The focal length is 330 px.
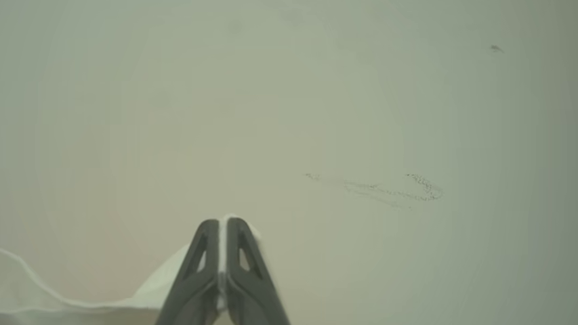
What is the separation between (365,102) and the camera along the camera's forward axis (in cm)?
26.7

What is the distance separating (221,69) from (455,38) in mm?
174

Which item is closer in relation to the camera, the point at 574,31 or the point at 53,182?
the point at 53,182

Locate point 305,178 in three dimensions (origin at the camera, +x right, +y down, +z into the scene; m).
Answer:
(0.012, 0.012, 0.254)

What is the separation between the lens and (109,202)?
0.789ft

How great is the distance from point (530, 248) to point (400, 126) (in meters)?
0.13

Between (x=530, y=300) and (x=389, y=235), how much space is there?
11.5 centimetres

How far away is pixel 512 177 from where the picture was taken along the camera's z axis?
0.27 m

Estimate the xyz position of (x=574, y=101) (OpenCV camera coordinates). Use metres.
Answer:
(0.213, -0.044, 0.286)

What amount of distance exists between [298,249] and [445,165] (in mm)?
123

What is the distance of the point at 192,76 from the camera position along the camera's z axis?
261 mm

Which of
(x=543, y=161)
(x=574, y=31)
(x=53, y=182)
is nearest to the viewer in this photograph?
(x=53, y=182)

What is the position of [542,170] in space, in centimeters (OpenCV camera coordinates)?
(18.4, 0.7, 27.0)

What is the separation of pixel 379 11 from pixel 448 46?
56 mm

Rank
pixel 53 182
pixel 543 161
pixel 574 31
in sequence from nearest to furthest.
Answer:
1. pixel 53 182
2. pixel 543 161
3. pixel 574 31

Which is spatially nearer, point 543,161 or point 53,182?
point 53,182

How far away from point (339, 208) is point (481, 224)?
4.08 inches

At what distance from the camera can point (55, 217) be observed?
0.24 m

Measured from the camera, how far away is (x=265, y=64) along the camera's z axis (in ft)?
0.87

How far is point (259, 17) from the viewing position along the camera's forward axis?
272 mm

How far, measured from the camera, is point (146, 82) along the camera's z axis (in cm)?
25.7

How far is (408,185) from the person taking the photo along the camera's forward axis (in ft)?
0.85

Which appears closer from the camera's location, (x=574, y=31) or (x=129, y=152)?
(x=129, y=152)
